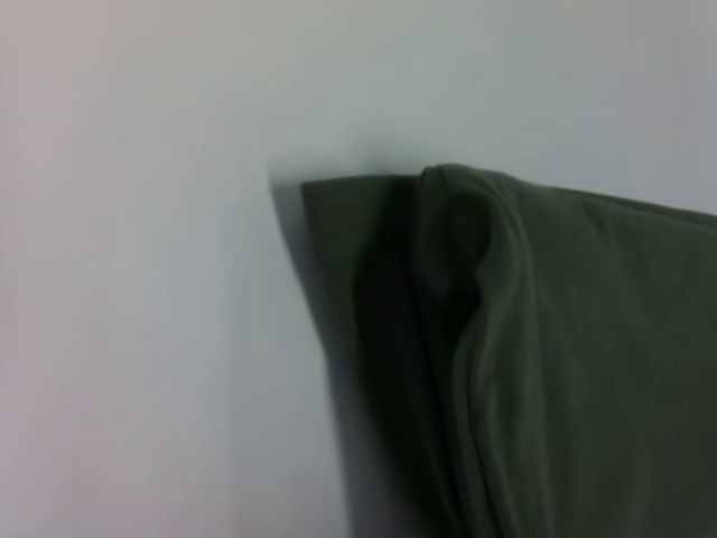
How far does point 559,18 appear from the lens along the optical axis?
0.291m

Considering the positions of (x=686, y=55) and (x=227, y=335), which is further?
(x=686, y=55)

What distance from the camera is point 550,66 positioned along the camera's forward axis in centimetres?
28.1

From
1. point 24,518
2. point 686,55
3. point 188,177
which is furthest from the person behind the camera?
point 686,55

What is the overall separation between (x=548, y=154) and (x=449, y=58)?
5.9cm

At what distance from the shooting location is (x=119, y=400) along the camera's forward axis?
0.486 ft

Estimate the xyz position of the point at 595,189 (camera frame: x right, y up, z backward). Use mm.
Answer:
(102, 35, -287)

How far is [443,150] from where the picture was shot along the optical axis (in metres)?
0.230

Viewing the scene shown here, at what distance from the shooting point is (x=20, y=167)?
0.469 ft

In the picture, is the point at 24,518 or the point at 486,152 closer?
the point at 24,518

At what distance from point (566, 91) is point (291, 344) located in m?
0.177

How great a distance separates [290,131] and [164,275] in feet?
0.186

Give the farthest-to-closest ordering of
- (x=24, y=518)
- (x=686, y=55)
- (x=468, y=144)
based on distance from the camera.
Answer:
(x=686, y=55), (x=468, y=144), (x=24, y=518)

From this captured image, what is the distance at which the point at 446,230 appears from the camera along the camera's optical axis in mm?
197

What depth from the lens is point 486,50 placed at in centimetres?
25.5

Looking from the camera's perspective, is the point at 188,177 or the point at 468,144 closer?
the point at 188,177

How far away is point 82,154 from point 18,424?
0.059 meters

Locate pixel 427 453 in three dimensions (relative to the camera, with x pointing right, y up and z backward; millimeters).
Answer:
(22, -51, -194)

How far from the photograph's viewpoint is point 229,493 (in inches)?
6.33

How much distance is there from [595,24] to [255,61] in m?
0.193

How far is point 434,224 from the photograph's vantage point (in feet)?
0.647

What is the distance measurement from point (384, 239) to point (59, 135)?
89mm

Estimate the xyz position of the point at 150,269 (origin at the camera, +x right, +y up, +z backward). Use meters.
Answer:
(-0.046, 0.001, -0.157)
